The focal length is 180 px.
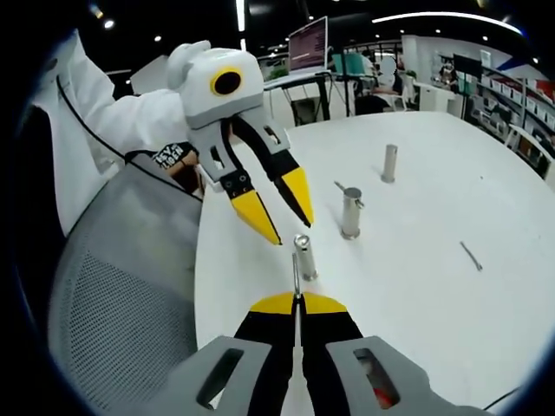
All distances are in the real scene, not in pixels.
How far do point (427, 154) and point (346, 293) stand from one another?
0.380m

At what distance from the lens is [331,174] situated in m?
0.322

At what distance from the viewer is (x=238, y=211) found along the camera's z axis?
0.449 feet

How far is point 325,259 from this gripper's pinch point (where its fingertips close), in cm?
8.6

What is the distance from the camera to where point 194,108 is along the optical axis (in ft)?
0.387

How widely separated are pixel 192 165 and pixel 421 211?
0.964 metres

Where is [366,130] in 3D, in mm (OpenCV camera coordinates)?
(224, -238, 463)

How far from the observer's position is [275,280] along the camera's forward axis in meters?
0.194

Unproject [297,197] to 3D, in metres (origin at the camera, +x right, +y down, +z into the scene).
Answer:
(0.007, -0.012, 0.146)

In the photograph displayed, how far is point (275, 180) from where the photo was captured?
15.5 cm

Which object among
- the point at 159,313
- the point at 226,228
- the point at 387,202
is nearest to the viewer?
the point at 159,313

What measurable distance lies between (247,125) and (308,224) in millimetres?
108

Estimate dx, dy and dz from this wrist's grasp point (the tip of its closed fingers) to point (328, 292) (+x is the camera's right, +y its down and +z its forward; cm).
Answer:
(3.6, 2.0, 4.7)

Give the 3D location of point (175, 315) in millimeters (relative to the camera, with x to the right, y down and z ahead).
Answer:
(-151, 138, 181)

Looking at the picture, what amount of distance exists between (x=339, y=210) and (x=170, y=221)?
26.8 cm

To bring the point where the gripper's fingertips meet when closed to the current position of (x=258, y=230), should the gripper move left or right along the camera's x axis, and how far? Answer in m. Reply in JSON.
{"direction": "left", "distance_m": 0.027}

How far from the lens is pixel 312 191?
29.6 centimetres

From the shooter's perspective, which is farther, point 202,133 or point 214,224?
point 214,224

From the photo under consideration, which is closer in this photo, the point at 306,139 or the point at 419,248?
the point at 419,248

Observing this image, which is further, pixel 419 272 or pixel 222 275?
pixel 222 275

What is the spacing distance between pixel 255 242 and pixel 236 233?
38 mm

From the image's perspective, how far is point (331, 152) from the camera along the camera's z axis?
389 millimetres

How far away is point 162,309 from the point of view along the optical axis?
0.560ft

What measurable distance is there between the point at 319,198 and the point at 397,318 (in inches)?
7.91

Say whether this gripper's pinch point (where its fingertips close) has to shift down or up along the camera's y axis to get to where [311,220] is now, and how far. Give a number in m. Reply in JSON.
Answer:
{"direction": "up", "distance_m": 0.055}

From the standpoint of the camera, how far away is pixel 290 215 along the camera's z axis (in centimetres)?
26.5

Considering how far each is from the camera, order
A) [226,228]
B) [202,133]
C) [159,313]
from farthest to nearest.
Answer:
[226,228] → [159,313] → [202,133]
